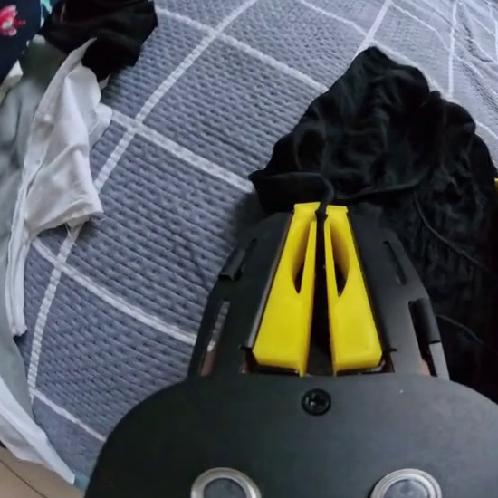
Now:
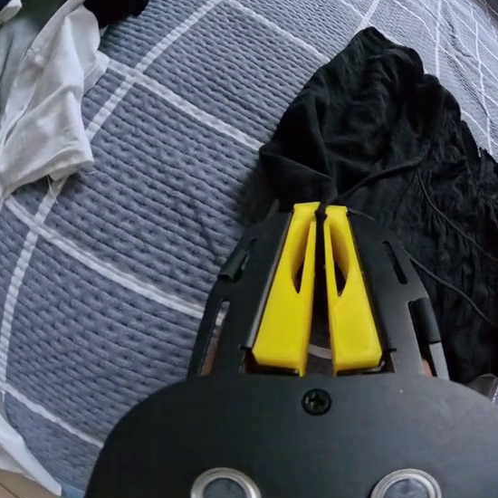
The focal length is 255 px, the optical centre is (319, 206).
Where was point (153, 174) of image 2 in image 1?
[155, 219]
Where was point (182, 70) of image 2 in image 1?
[178, 116]
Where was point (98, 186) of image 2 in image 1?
[109, 230]
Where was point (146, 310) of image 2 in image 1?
[151, 337]
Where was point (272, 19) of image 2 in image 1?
[266, 51]
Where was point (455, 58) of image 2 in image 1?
[472, 65]
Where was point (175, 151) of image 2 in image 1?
[173, 197]
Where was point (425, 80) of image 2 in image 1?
[428, 98]
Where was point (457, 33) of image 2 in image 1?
[475, 38]
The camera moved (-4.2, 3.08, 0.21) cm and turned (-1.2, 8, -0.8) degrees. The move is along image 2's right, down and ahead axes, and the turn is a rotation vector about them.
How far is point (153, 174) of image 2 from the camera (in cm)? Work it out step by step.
In image 1: (155, 219)
Lens distortion: too large to triangulate
Estimated depth ≈ 17.8 cm
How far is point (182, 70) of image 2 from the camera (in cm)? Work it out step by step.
In image 1: (178, 116)
Lens distortion: too large to triangulate
Estimated depth ≈ 20.1 cm
